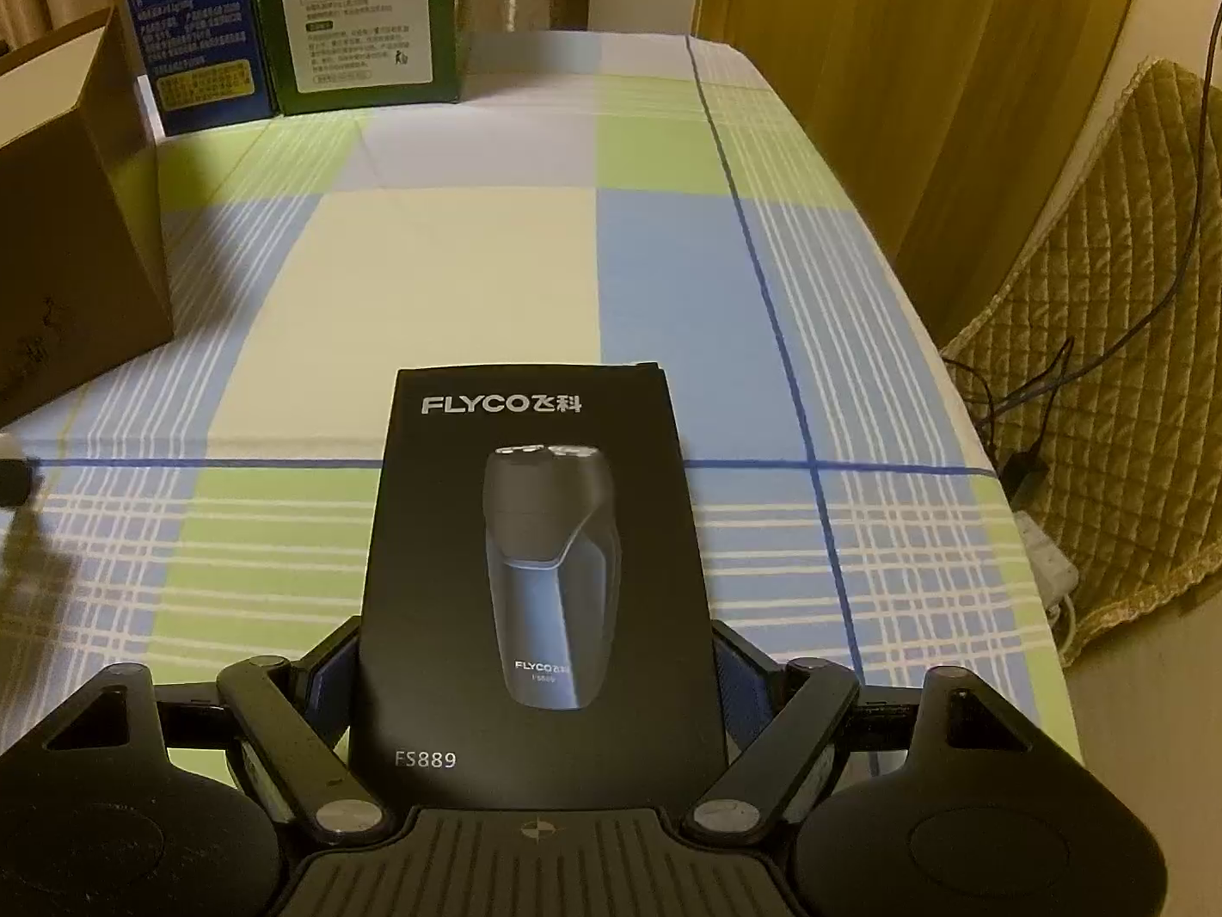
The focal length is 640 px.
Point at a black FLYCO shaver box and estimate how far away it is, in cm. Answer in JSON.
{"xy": [529, 518], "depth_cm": 13.5}
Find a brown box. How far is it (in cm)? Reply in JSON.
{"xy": [5, 268], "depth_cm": 17.1}
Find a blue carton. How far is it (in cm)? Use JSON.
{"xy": [193, 10], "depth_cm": 28.7}
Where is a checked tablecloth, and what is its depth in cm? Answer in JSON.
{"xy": [451, 250], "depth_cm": 27.6}
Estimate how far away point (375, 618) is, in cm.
12.4
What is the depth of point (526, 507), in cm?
13.7
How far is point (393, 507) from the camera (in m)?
0.139
